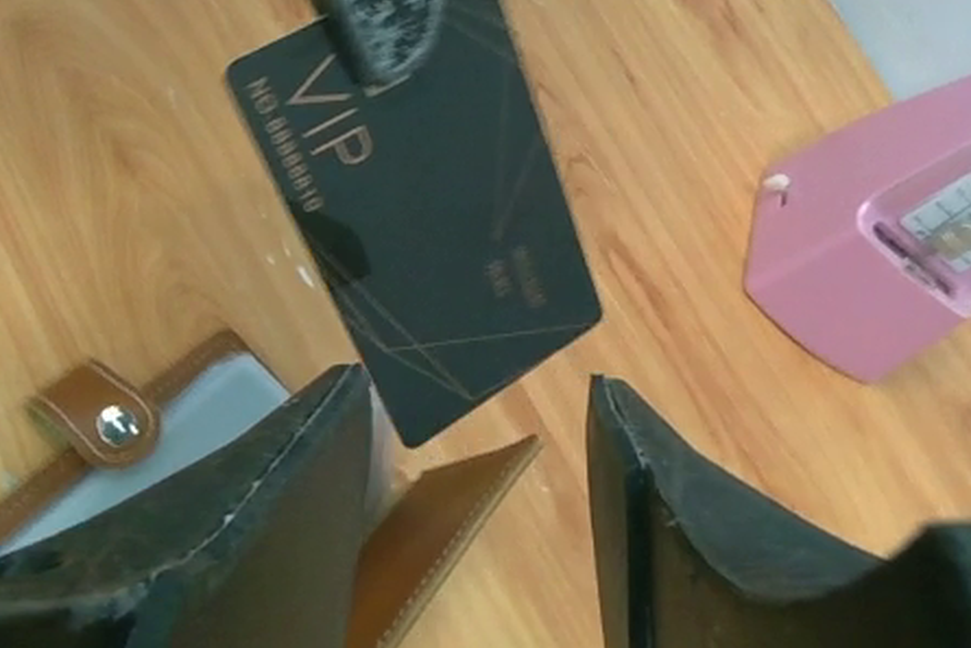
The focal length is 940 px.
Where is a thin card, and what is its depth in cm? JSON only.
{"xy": [415, 175], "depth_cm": 17.6}
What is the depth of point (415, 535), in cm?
26.0
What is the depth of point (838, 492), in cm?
43.8
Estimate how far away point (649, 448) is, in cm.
10.6
